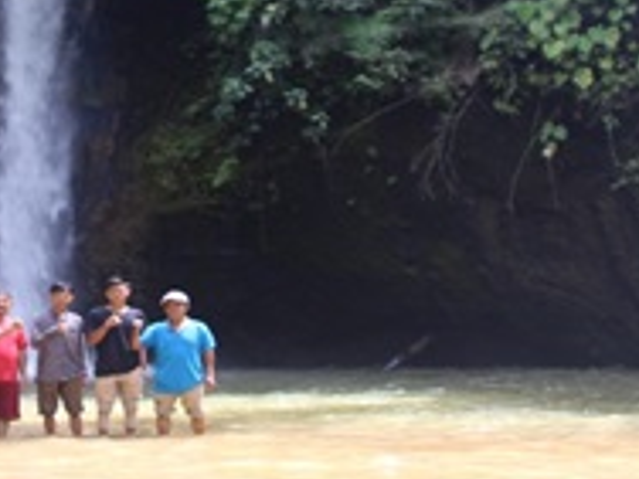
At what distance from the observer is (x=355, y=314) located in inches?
830

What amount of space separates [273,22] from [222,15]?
59cm

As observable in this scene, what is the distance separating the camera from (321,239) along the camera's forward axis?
20.8 m

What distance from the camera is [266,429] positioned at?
12272mm

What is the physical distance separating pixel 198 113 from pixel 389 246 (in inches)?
107

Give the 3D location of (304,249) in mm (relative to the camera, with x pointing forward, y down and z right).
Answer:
(21028, 121, -193)

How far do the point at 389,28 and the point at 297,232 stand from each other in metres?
3.77

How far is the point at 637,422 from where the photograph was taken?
1245 centimetres

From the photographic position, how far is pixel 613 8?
57.0ft

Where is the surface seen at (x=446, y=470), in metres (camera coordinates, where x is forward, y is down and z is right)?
(9.37, 1.21, 0.65)

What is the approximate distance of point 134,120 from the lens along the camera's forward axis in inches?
865

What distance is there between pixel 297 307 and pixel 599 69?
5.43 meters

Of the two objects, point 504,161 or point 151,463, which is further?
point 504,161

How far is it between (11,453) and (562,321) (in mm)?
10405

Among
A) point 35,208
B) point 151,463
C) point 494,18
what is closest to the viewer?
point 151,463

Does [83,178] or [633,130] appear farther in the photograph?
[83,178]

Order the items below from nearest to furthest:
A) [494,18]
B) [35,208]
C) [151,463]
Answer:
1. [151,463]
2. [494,18]
3. [35,208]

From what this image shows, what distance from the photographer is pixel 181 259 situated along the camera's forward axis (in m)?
21.5

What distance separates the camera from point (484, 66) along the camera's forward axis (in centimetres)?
1789

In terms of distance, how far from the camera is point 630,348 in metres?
19.9

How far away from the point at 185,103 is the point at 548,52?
221 inches

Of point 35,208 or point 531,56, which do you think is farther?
point 35,208

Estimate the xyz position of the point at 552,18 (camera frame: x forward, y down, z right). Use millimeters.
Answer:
(17136, -2146, 2230)
